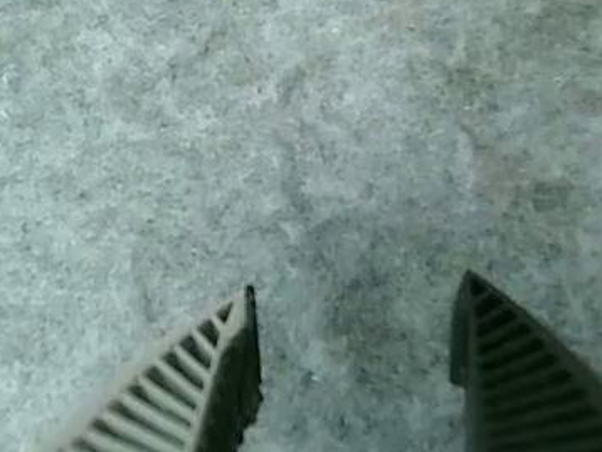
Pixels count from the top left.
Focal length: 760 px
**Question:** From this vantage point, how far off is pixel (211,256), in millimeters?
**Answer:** about 142mm

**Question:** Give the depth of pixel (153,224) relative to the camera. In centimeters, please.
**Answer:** about 14.6cm

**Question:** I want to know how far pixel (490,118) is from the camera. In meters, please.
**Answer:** about 0.135m

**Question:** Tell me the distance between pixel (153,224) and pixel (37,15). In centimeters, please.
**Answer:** about 5.4cm

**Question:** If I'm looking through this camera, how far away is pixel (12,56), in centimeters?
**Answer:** about 16.0cm

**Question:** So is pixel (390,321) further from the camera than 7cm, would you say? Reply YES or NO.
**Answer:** YES

